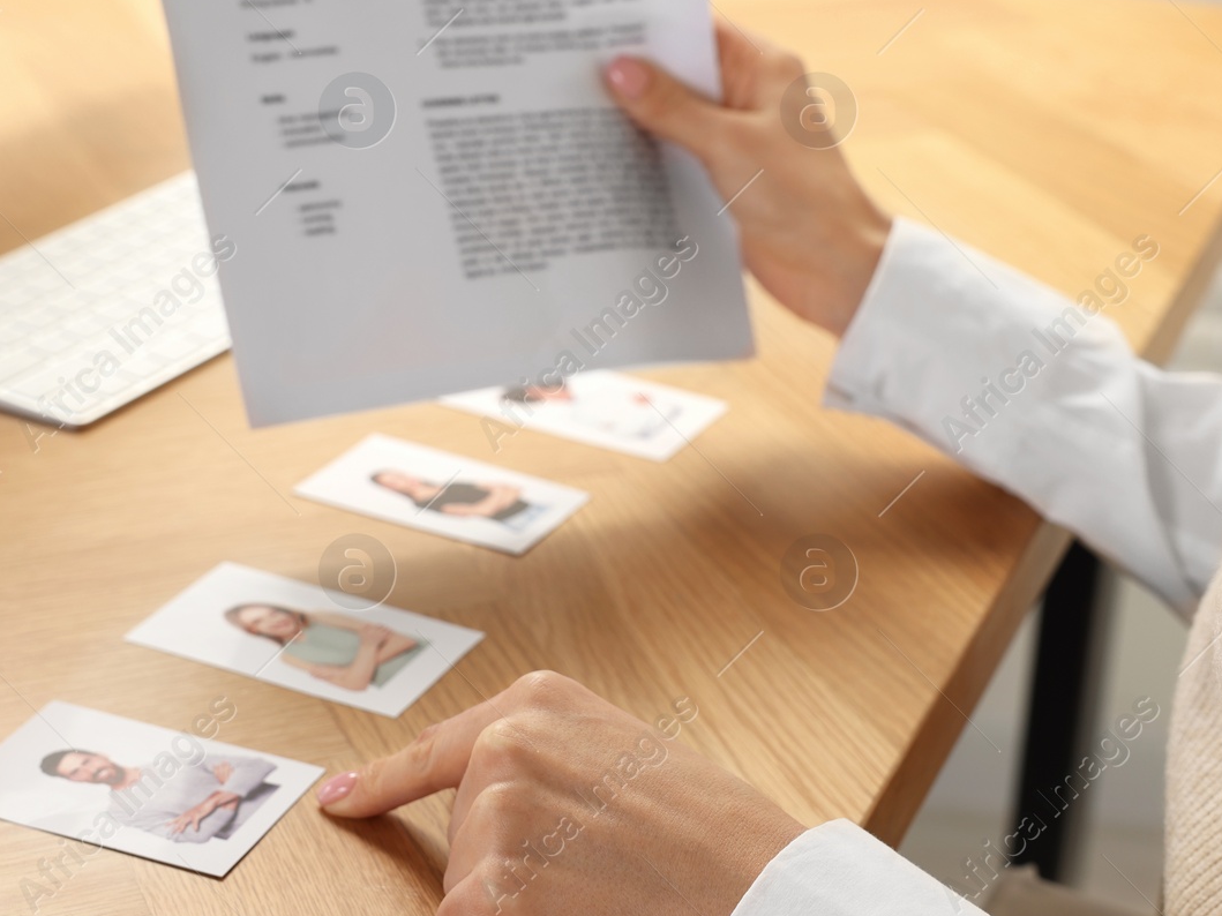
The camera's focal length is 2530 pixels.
- Measure the straight-line distance from the desk leg at [1062, 708] to the white shirt sleeve at [1056, 404].
- 19.8 inches
- Measure the straight-line distance from the white computer keyboard at [65, 316] to the printed photograph on desk at [135, 787].
- 11.4 inches
- Tell me how far into the scene the white computer keyboard sits, measured from the camera.
- 39.5 inches
- Depth of the printed photograph on desk at [135, 787] from the viewer?
- 30.0 inches
